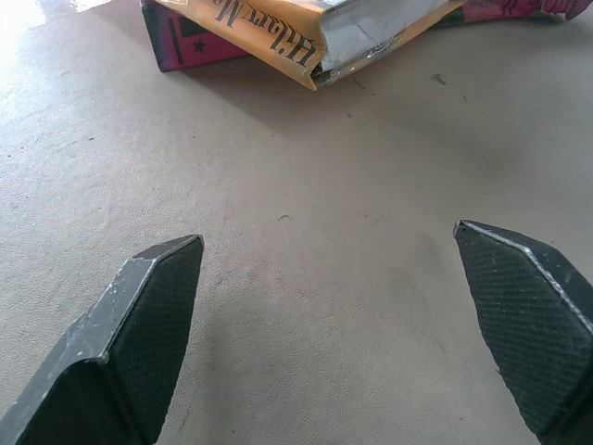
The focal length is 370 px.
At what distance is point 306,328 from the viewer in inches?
4.13

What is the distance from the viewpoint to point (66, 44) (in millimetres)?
181

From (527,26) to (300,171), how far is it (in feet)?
0.569

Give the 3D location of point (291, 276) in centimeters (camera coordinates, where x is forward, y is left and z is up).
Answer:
(11.4, 0.2, -1.6)

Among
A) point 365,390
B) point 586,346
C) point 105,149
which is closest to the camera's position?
point 586,346

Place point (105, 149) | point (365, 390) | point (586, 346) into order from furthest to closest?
point (105, 149)
point (365, 390)
point (586, 346)

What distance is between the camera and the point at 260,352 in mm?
101

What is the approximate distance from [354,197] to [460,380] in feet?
0.216

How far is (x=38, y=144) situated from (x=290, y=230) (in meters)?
0.106

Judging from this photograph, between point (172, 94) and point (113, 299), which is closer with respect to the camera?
point (113, 299)

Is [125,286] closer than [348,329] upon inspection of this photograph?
Yes

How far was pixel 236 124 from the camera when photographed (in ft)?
0.494

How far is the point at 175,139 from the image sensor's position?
0.469ft

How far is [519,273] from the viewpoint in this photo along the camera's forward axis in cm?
7.5

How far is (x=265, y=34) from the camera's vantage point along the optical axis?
12.9 centimetres

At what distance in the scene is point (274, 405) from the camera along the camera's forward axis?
93 mm

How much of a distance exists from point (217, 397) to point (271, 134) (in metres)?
0.098

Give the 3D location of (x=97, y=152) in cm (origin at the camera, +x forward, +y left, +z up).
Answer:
(13.7, 7.5, 2.7)

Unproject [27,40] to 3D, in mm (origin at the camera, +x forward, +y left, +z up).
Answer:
(181, 135, 92)

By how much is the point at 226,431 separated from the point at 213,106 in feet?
0.406

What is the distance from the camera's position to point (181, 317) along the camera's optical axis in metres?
0.083

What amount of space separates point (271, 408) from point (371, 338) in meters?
0.033

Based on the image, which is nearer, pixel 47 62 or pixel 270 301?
pixel 270 301
